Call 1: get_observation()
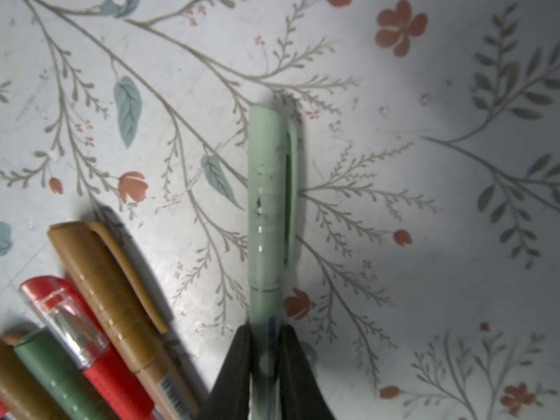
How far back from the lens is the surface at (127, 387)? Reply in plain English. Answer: I'd say 8.8 cm.
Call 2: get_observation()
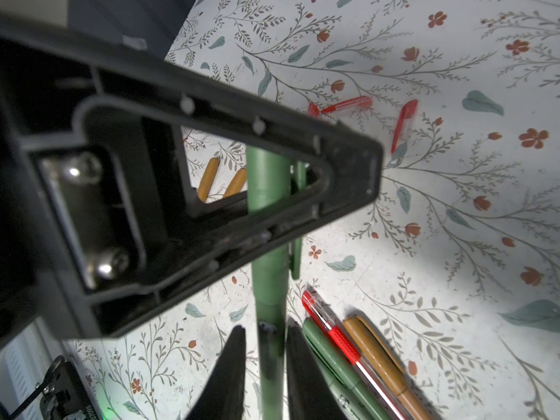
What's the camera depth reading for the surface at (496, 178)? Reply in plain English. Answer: 19.8 cm or so.
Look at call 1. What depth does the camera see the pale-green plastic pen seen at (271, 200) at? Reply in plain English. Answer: It's 8.1 cm away.
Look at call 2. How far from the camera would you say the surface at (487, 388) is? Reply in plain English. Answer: It's about 17.5 cm away.
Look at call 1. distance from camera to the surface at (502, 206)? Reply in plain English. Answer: About 9.1 cm.
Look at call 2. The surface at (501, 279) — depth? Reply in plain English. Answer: Estimated at 18.4 cm.
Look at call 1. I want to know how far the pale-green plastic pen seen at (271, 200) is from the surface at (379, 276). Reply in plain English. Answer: Just about 5.2 cm.
